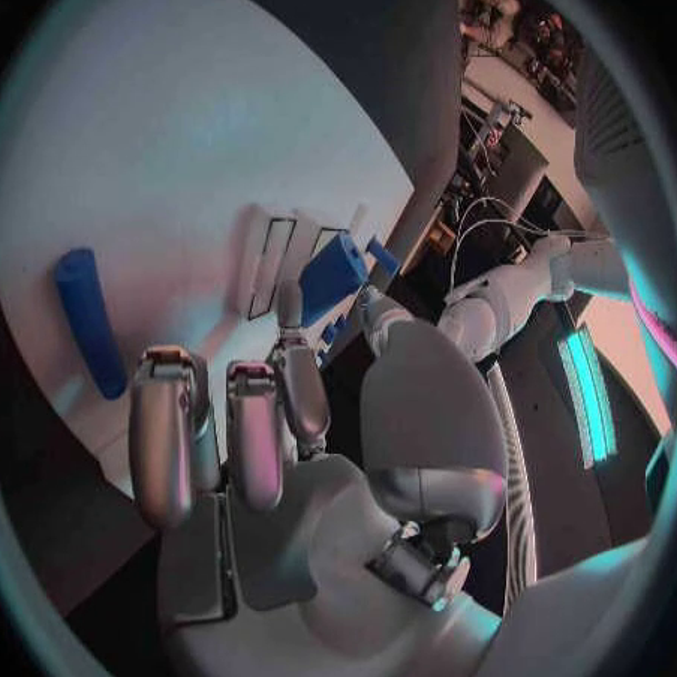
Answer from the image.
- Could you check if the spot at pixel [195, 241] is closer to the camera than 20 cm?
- yes
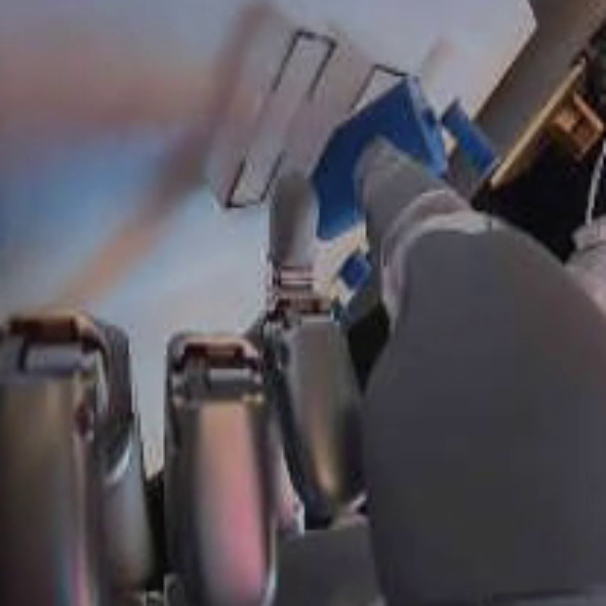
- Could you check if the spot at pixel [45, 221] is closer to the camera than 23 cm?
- yes
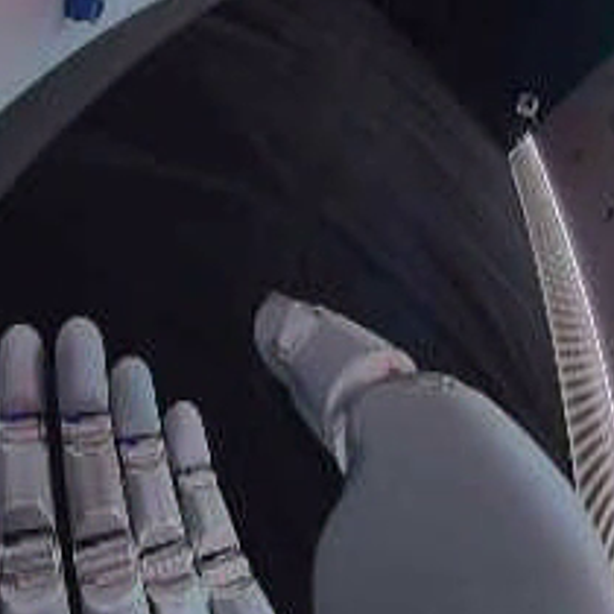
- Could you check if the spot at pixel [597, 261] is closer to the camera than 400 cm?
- yes
